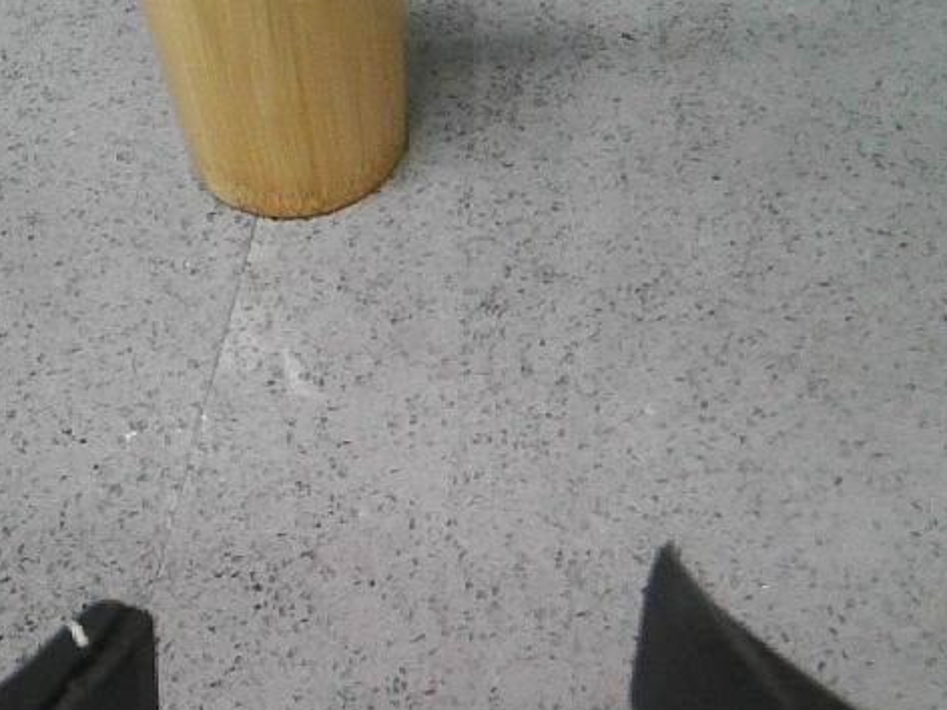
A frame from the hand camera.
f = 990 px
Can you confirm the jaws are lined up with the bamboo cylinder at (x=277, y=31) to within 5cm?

No.

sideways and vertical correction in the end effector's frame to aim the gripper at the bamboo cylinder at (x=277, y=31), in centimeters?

left 3.0, up 6.9

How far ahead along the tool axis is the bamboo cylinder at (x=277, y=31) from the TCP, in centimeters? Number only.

19.4

